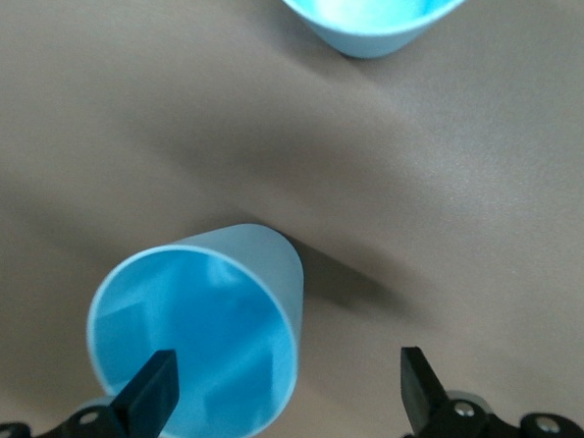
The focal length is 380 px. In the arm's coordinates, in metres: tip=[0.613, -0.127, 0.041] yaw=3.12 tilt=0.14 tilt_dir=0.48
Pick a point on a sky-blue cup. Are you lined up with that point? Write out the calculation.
Sky-blue cup: pixel (213, 296)
Where the gripper would land: (290, 352)
Gap right in the image ~ -0.051 m
Gap up in the image ~ 0.006 m
Image right, in the arm's axes = (cos(yaw), sin(yaw)) = (cos(3.12), sin(3.12)) = (-1.000, 0.022)
Image up, in the arm's axes = (-sin(yaw), cos(yaw)) = (-0.022, -1.000)
Move = gap right * image right + gap up * image up = -0.051 * (-1.000, 0.022) + 0.006 * (-0.022, -1.000) = (0.051, -0.007) m
Target = tip + move = (0.613, -0.127) + (0.051, -0.007) = (0.664, -0.134) m
Length of the move = sqrt(0.051**2 + (-0.007)**2) = 0.051 m
Lined up (within 0.02 m)? 0.051 >= 0.02, so no
